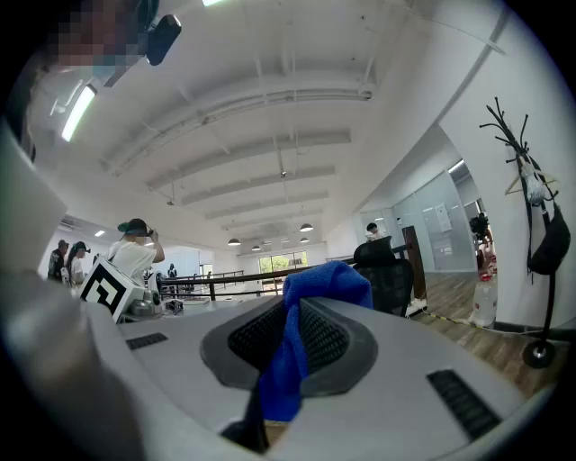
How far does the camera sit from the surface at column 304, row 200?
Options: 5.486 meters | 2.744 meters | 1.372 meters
5.486 meters
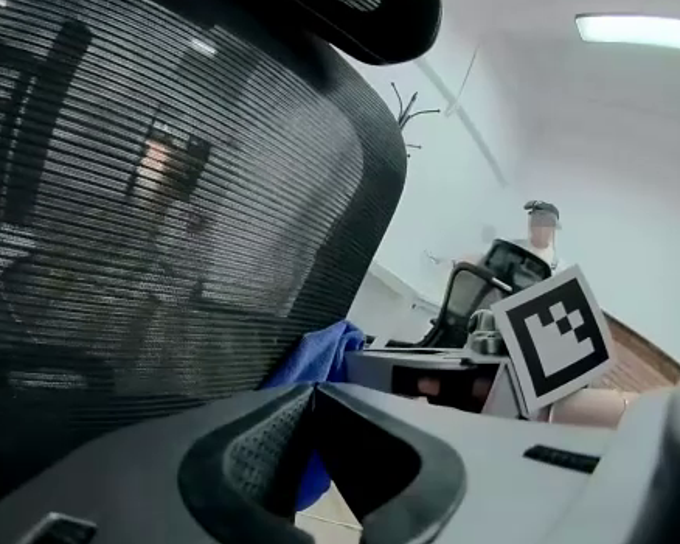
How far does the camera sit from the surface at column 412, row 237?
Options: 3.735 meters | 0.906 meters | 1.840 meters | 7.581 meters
1.840 meters
